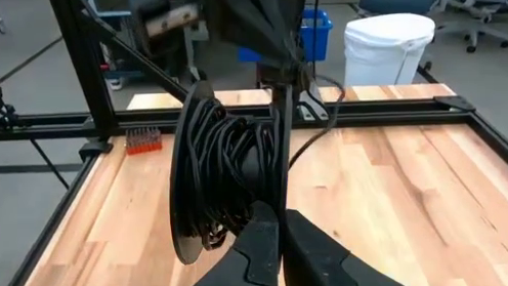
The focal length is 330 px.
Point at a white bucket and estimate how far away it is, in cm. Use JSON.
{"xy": [386, 39], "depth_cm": 155.3}
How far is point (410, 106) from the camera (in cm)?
69.1
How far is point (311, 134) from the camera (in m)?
0.65
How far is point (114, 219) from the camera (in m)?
0.49
